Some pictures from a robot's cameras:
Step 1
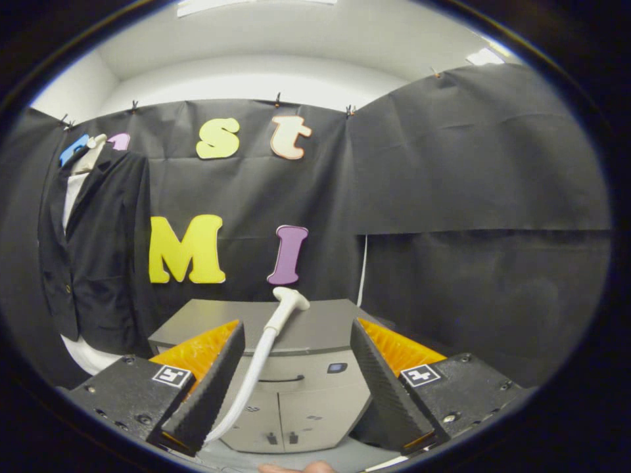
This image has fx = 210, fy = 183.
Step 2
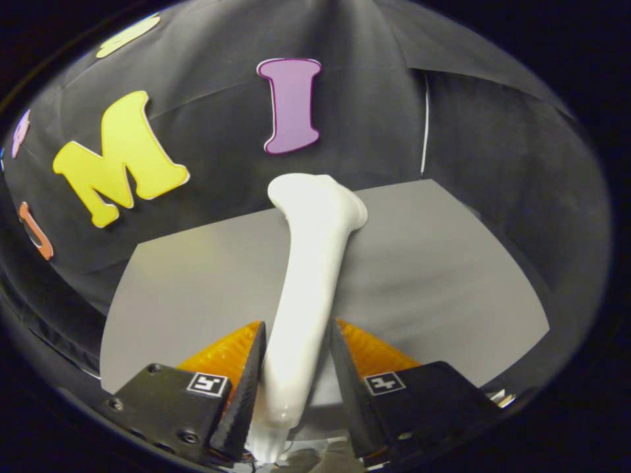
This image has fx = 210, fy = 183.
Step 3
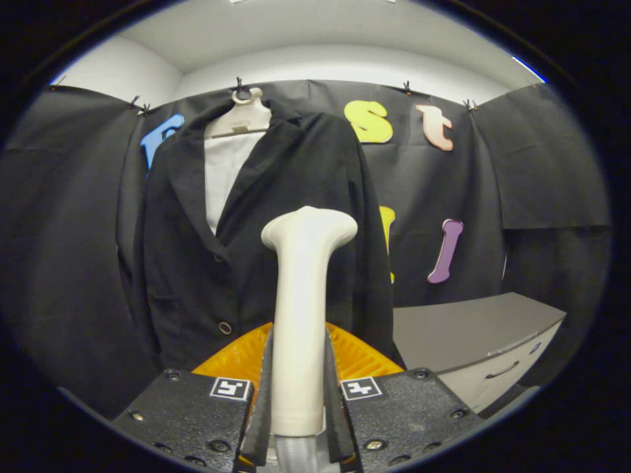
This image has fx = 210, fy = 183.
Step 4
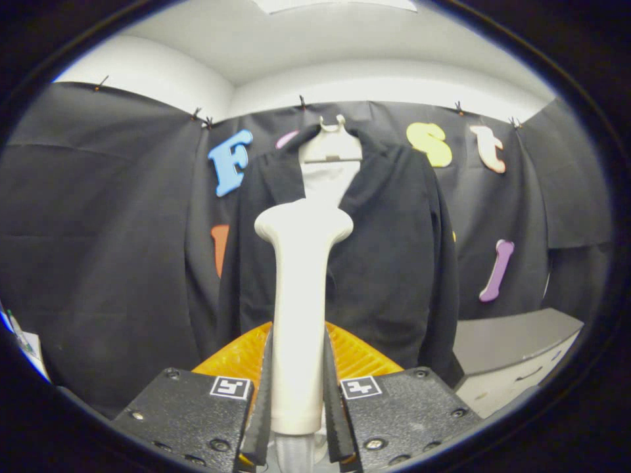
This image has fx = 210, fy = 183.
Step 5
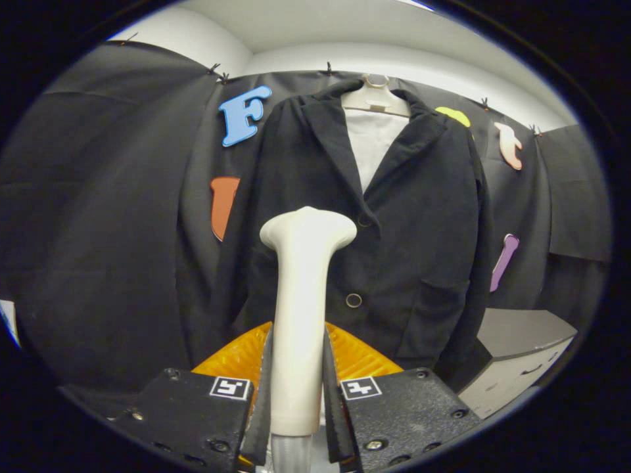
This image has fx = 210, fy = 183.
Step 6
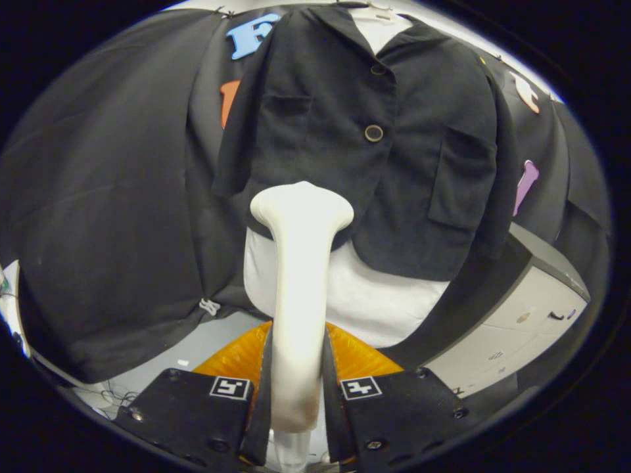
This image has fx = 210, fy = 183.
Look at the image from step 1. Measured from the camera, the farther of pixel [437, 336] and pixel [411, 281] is pixel [411, 281].
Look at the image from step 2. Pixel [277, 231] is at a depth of 0.252 m.
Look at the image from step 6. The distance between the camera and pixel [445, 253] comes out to 0.187 m.
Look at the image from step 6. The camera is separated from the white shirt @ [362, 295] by 0.216 m.
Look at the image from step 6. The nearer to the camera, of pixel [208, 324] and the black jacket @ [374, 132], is the black jacket @ [374, 132].
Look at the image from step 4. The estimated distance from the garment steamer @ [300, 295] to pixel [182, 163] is 1.046 m.
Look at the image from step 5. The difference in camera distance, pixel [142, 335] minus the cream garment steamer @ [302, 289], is 0.346 m.
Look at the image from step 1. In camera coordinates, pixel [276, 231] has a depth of 0.897 m.
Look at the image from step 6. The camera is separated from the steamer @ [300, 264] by 0.142 m.
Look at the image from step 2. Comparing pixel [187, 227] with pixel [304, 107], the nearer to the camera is pixel [304, 107].
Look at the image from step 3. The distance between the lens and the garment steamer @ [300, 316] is 0.118 m.
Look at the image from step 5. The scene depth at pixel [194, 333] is 0.675 m.
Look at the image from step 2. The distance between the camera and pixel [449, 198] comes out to 0.247 m.
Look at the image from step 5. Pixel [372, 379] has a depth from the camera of 0.067 m.
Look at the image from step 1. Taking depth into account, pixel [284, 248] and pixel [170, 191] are 0.583 m apart.
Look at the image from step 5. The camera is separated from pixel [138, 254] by 0.524 m.
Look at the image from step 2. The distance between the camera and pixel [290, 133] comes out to 0.461 m.
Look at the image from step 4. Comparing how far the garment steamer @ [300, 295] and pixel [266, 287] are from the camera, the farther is pixel [266, 287].
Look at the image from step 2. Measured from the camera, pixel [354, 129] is 0.487 m away.
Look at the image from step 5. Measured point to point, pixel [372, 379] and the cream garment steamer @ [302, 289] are 0.076 m apart.
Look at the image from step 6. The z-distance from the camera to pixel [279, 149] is 0.193 m.
